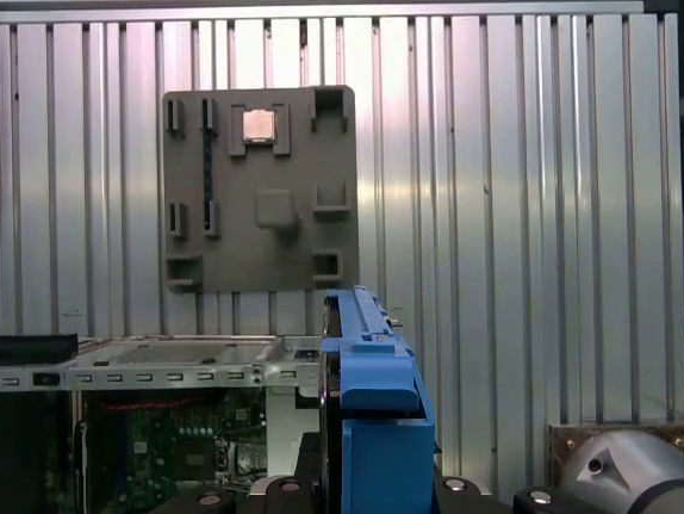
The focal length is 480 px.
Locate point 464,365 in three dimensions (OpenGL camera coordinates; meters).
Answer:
(0.134, -0.119, -0.518)

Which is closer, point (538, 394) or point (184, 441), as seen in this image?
point (184, 441)

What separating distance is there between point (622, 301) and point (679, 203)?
0.128 meters

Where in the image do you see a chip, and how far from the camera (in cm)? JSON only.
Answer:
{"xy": [259, 125], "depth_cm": 50.1}

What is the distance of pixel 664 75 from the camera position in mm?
537

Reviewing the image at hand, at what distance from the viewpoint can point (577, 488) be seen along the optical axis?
0.481m

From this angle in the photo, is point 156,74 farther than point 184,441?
Yes

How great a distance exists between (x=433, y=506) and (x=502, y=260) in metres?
0.448

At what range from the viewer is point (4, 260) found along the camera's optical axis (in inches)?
20.02

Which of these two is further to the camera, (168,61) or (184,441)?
(168,61)

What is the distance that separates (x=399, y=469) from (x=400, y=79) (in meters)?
0.491

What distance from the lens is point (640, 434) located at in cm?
49.4

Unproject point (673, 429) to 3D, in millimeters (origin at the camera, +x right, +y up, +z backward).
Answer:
(362, -189, -511)

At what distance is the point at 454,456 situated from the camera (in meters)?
0.515

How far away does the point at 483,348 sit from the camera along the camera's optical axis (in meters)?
0.519

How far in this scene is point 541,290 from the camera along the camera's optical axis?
20.63 inches

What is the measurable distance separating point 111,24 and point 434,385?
535mm

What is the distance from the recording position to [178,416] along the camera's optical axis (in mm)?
484
